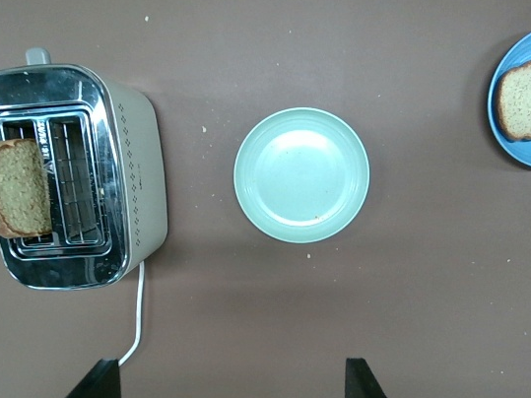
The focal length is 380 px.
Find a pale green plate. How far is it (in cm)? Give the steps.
Pixel: (301, 174)
Edge pixels: (253, 224), (350, 127)
Apparent size = √((350 − 253)² + (224 − 127)²) = 137 px
Real size ≈ 19.9 cm
Depth = focal length × real size ÷ apparent size = 380 × 19.9 ÷ 137 = 55.2 cm
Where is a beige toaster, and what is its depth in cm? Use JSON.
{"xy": [142, 168], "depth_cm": 48.1}
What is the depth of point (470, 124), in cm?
56.1
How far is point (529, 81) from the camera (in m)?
0.527
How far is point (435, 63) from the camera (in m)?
0.548
